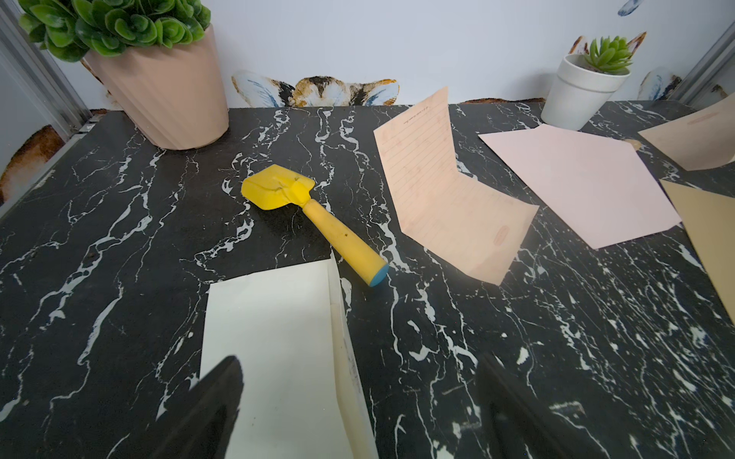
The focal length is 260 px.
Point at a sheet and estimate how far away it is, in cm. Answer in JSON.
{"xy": [468, 222], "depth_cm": 28.9}
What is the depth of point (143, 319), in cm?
20.6
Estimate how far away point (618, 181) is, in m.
0.330
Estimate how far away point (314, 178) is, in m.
0.327
